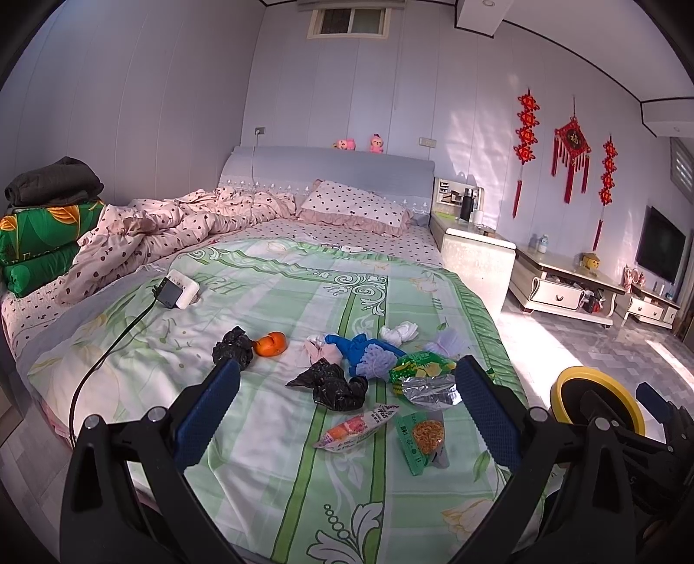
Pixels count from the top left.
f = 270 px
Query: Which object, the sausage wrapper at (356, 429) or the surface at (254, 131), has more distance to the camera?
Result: Farther: the surface at (254, 131)
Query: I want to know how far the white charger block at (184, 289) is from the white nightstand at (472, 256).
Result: ~136.8 cm
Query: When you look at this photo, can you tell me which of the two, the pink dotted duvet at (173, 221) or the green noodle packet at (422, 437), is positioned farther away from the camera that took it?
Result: I'd go with the pink dotted duvet.
